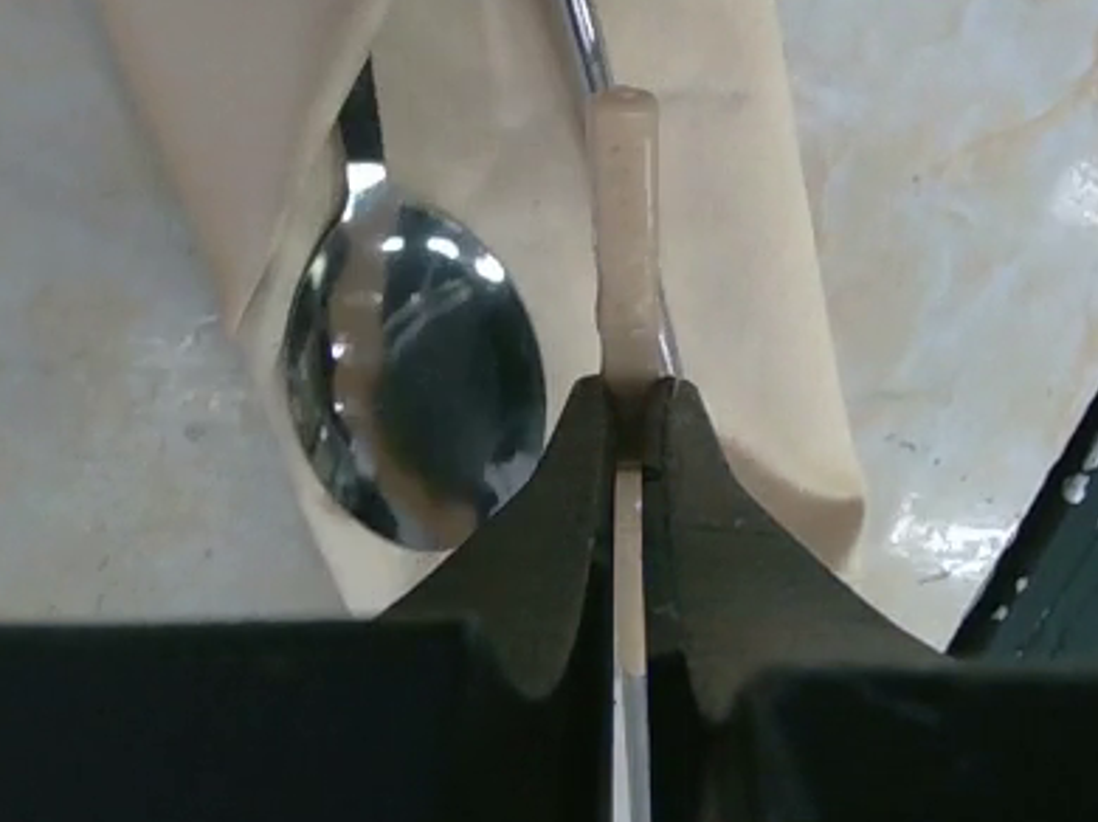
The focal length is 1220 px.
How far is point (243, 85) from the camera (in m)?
0.15
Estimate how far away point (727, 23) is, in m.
0.17
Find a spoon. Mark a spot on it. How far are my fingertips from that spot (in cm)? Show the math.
Where the fingertips would meet: at (639, 415), depth ≈ 14.9 cm
Spoon: at (406, 347), depth ≈ 17.2 cm
Ahead = object depth − fingertip depth = 17.2 − 14.9 = 2.3 cm
Right of the fingertips ≈ -3.3 cm
Down from the fingertips ≈ -0.6 cm
Total distance = √(ahead² + right² + down²) = √(2.3² + (-3.3)² + (-0.6)²) = 4.1 cm
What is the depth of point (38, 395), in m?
0.18
